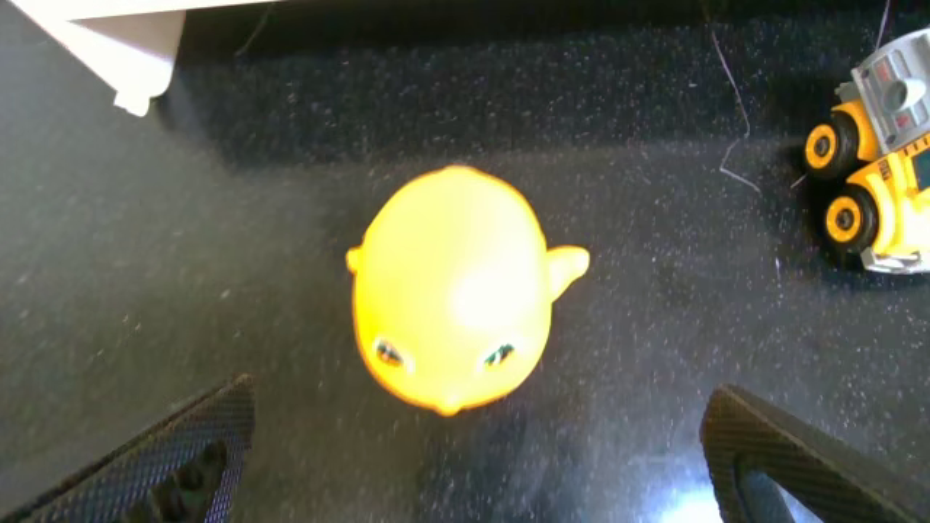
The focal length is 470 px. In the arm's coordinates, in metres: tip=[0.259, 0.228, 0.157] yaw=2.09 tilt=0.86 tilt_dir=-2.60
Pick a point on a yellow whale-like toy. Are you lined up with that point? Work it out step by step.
Yellow whale-like toy: pixel (454, 291)
Where the gripper would land if lowered straight down: (479, 448)
Offset right in the image ≈ -0.002 m
Offset up in the image ≈ 0.036 m
Image right, in the arm's axes = (cos(yaw), sin(yaw)) = (cos(2.09), sin(2.09)) = (-0.496, 0.868)
Image up, in the arm's axes = (-sin(yaw), cos(yaw)) = (-0.868, -0.496)
Move = offset right * image right + offset up * image up = -0.002 * (-0.496, 0.868) + 0.036 * (-0.868, -0.496) = (-0.030, -0.020) m
New position = tip + move = (0.259, 0.228) + (-0.030, -0.020) = (0.229, 0.208) m
Distance to move = sqrt((-0.030)^2 + (-0.020)^2) = 0.036 m
Lined up (within 0.02 m)? 0.036 >= 0.02, so no
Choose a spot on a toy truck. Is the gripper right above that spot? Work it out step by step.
Toy truck: pixel (879, 160)
Where the gripper would land if lowered straight down: (479, 448)
Offset right in the image ≈ 0.186 m
Offset up in the image ≈ 0.131 m
Image right, in the arm's axes = (cos(yaw), sin(yaw)) = (cos(2.09), sin(2.09)) = (-0.496, 0.868)
Image up, in the arm's axes = (-sin(yaw), cos(yaw)) = (-0.868, -0.496)
Move = offset right * image right + offset up * image up = 0.186 * (-0.496, 0.868) + 0.131 * (-0.868, -0.496) = (-0.206, 0.096) m
New position = tip + move = (0.259, 0.228) + (-0.206, 0.096) = (0.053, 0.324) m
Distance to move = sqrt((-0.206)^2 + 0.096^2) = 0.227 m
Lined up (within 0.02 m)? 0.227 >= 0.02, so no
